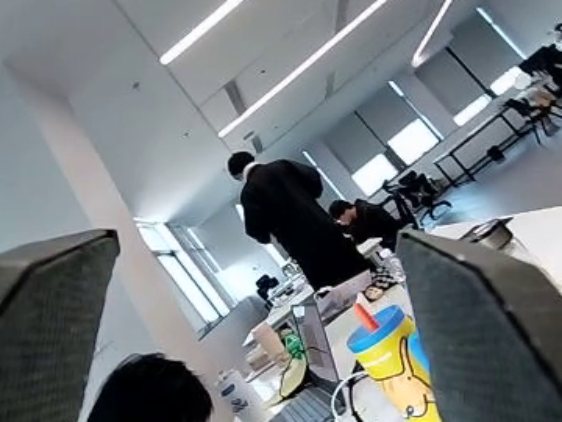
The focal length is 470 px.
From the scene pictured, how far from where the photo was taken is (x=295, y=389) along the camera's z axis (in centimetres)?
113.2

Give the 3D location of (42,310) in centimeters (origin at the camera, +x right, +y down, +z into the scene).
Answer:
(-3.5, 1.5, 6.7)

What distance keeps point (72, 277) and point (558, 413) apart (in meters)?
0.069

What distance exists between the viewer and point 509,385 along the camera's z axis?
0.064m

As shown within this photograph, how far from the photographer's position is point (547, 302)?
0.067m

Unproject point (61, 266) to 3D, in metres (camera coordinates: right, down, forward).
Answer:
(-0.034, 0.009, 0.071)

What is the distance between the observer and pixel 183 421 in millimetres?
868

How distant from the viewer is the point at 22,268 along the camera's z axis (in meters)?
0.065

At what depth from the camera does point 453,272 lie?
78mm

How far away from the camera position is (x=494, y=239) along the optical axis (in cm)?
81.7

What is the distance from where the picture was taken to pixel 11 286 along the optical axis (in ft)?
0.205

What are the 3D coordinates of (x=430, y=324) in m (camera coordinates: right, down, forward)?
(0.027, 0.021, 0.088)

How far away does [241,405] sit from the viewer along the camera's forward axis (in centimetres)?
116.8
